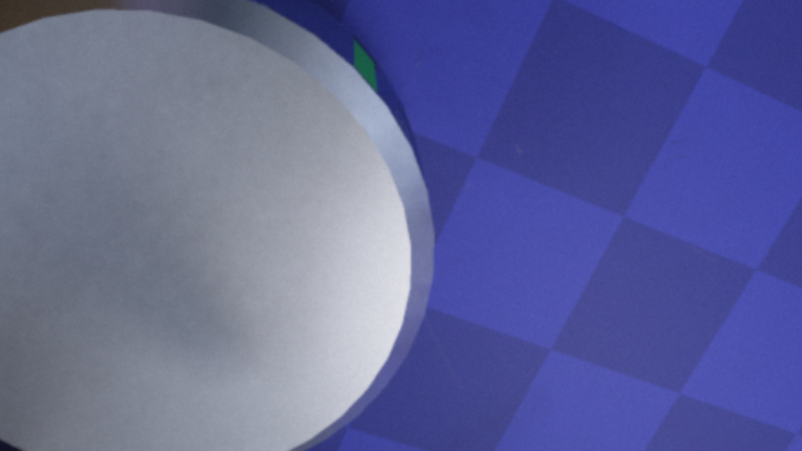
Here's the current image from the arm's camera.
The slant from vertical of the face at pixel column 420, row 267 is 45°.
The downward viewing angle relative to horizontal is 67°.
